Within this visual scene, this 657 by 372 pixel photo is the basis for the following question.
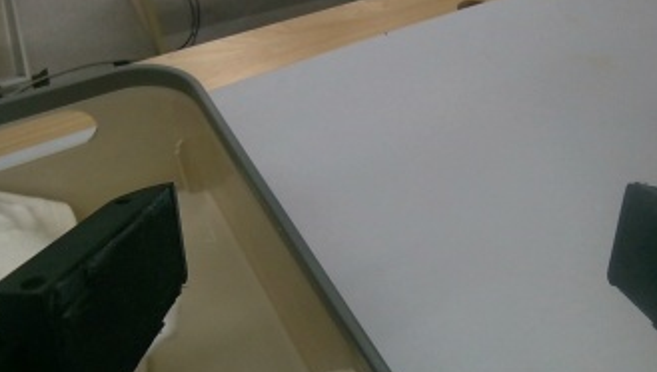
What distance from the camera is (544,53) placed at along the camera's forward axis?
0.409 metres

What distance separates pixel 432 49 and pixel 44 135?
34.2cm

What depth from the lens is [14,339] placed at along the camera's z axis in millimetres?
59

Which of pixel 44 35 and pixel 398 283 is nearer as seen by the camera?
pixel 398 283

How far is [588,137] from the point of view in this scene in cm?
33.5

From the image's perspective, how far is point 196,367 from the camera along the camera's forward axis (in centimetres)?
22.2

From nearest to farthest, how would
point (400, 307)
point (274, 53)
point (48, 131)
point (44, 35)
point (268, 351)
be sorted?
point (268, 351) < point (400, 307) < point (48, 131) < point (274, 53) < point (44, 35)

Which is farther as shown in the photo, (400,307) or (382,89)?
(382,89)

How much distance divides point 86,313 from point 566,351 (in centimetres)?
24.3

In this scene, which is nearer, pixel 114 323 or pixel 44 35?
pixel 114 323

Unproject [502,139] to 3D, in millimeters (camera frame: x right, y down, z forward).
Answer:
(136, -37, 333)

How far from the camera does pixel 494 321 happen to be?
23.9 cm

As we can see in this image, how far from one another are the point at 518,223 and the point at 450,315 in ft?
0.279

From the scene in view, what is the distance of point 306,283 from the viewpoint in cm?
15.8

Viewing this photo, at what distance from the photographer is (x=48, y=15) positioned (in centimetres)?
184.3

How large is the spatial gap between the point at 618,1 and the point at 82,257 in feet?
1.938

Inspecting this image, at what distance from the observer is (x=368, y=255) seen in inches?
10.53

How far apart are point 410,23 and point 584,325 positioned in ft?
1.190

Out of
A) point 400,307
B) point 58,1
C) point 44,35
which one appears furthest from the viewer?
point 58,1

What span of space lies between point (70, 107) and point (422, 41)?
31.2 centimetres

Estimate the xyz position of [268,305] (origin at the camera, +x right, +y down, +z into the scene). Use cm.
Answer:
(-3.2, 6.5, 23.8)

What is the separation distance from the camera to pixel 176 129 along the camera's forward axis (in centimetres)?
25.8

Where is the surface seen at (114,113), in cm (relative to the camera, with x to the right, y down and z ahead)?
(-11.7, -4.0, 24.3)
